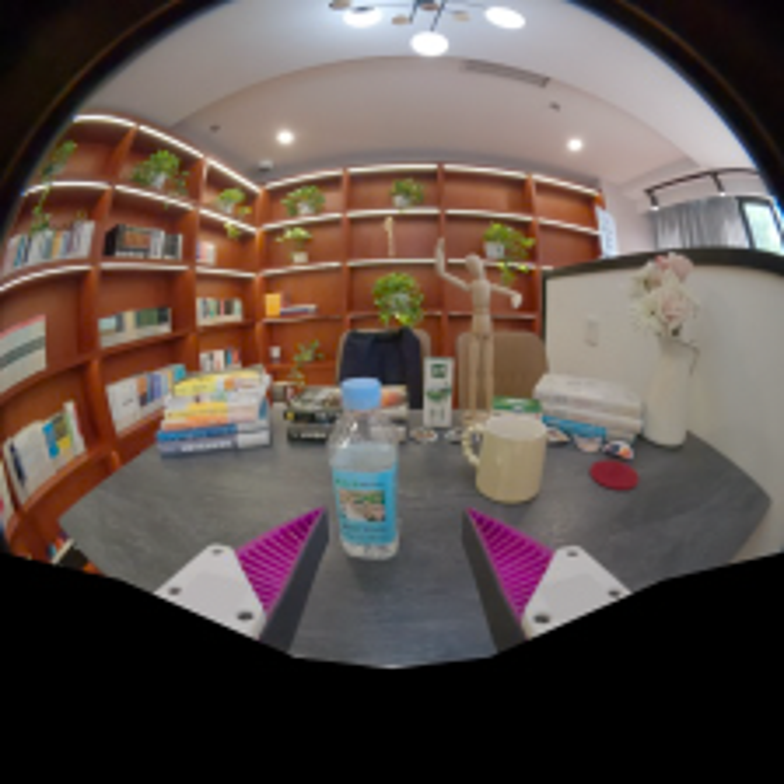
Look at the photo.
Q1. Can I get the width of the bottle?
A: 4.2 centimeters B: 2.1 centimeters
A1. A: 4.2 centimeters

